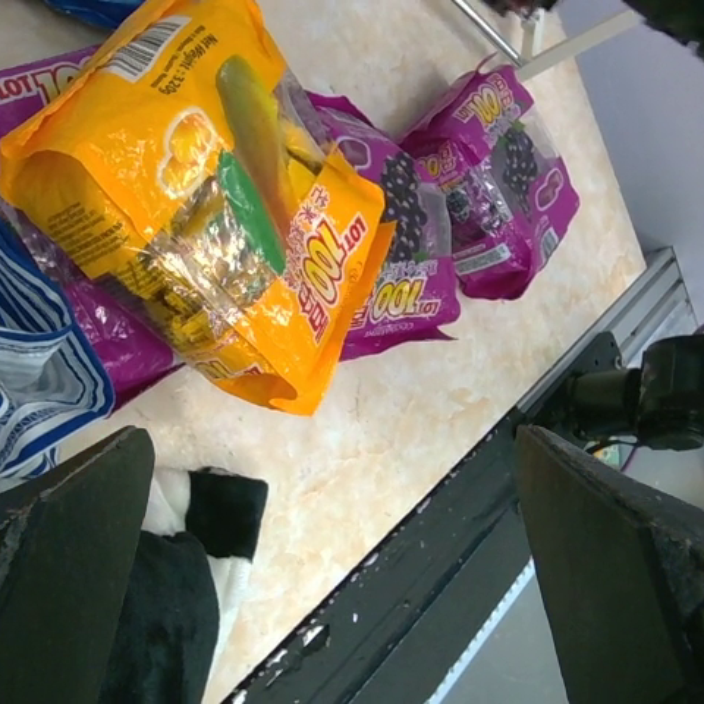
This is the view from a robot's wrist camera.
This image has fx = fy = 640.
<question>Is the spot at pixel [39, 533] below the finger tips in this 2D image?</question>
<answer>Yes.</answer>
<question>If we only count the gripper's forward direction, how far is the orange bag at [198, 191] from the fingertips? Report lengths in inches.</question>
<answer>About 5.1 in.</answer>
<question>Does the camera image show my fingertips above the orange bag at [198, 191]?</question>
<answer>No.</answer>
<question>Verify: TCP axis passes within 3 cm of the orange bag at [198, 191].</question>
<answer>No.</answer>
